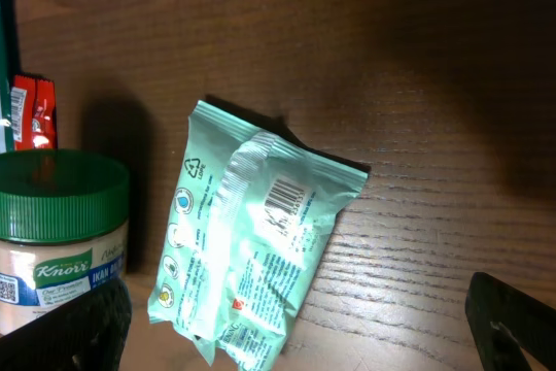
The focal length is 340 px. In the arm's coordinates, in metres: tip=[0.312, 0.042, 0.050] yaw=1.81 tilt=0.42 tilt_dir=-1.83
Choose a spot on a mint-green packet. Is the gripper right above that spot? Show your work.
Mint-green packet: at (262, 195)
Where the gripper would land: (344, 231)
Gap right in the image ≈ -0.033 m
Gap up in the image ≈ 0.018 m
Image right, in the arm's axes = (cos(yaw), sin(yaw)) = (cos(1.81), sin(1.81)) = (-0.237, 0.972)
Image up, in the arm's axes = (-sin(yaw), cos(yaw)) = (-0.972, -0.237)
Move = gap right × image right + gap up × image up = -0.033 × (-0.237, 0.972) + 0.018 × (-0.972, -0.237) = (-0.010, -0.036) m
Target = tip + move = (0.312, 0.042) + (-0.010, -0.036) = (0.302, 0.006) m
Distance to move = √((-0.010)² + (-0.036)²) = 0.037 m
Lined up (within 0.02 m)? 0.037 ≥ 0.02, so no
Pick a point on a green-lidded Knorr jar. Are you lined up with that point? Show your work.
Green-lidded Knorr jar: at (49, 194)
Where the gripper would land: (344, 231)
Gap right in the image ≈ -0.121 m
Gap up in the image ≈ 0.018 m
Image right, in the arm's axes = (cos(yaw), sin(yaw)) = (cos(1.81), sin(1.81)) = (-0.237, 0.972)
Image up, in the arm's axes = (-sin(yaw), cos(yaw)) = (-0.972, -0.237)
Move = gap right × image right + gap up × image up = -0.121 × (-0.237, 0.972) + 0.018 × (-0.972, -0.237) = (0.011, -0.122) m
Target = tip + move = (0.312, 0.042) + (0.011, -0.122) = (0.323, -0.080) m
Distance to move = √(0.011² + (-0.122)²) = 0.122 m
Lined up (within 0.02 m)? 0.122 ≥ 0.02, so no
